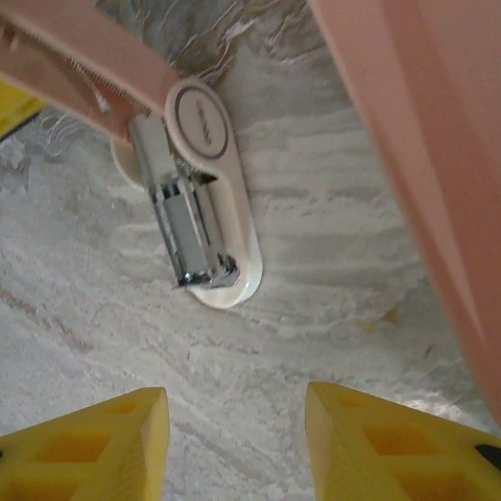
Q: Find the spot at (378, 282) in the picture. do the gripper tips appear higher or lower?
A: Lower
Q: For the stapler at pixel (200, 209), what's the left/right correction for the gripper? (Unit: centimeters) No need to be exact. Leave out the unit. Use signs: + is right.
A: -1
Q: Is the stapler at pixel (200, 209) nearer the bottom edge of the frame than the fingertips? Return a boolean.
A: False
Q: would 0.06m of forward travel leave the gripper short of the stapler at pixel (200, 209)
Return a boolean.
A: False
